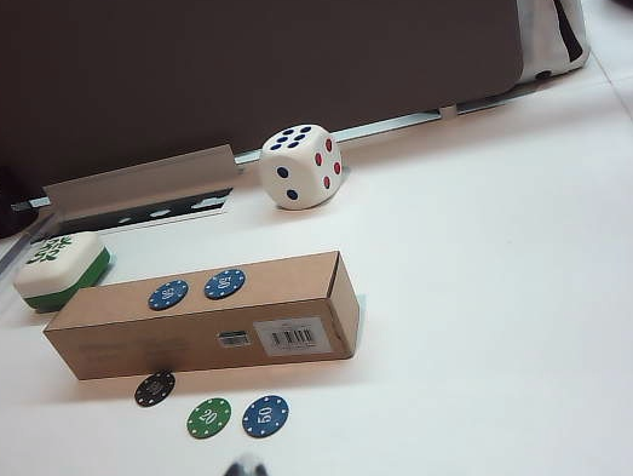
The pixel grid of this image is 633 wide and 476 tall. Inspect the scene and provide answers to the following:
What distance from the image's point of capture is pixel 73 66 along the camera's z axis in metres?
0.833

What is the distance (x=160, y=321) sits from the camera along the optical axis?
48.2 cm

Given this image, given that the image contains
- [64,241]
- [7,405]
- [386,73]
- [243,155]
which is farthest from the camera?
[243,155]

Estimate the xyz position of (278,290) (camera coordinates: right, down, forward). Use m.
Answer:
(-0.031, 0.044, 0.458)

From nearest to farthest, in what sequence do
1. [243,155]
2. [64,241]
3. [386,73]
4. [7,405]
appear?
[7,405] → [64,241] → [386,73] → [243,155]

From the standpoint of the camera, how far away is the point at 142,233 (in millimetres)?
805

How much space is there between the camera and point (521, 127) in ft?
2.303

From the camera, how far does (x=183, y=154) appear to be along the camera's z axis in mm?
896

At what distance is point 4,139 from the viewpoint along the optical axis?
3.078 feet

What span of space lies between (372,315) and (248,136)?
454 millimetres

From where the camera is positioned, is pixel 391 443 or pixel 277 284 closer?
pixel 391 443

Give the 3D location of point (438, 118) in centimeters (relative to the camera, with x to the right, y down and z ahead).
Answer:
(17.5, -17.2, 80.2)

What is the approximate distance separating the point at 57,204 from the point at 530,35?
80.2 centimetres

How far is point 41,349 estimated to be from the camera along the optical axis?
0.626m

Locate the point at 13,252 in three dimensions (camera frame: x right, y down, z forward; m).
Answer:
(-0.499, 0.024, 0.896)

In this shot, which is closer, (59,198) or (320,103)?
(320,103)

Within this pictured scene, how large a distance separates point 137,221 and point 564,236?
605 mm

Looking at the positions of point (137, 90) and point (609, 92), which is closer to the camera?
point (609, 92)

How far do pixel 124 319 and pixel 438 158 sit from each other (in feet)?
1.406

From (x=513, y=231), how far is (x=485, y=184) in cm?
10.0

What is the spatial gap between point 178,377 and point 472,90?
539 millimetres

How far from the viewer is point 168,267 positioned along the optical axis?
2.268 ft

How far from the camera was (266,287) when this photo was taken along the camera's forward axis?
18.36 inches
